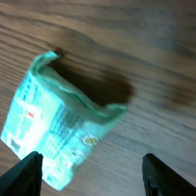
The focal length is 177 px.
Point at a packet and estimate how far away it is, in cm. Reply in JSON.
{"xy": [54, 125], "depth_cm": 11.6}
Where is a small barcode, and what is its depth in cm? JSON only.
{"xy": [15, 144], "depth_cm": 15.0}
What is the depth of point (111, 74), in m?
0.118
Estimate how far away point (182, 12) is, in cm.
8.9
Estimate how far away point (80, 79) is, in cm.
12.9
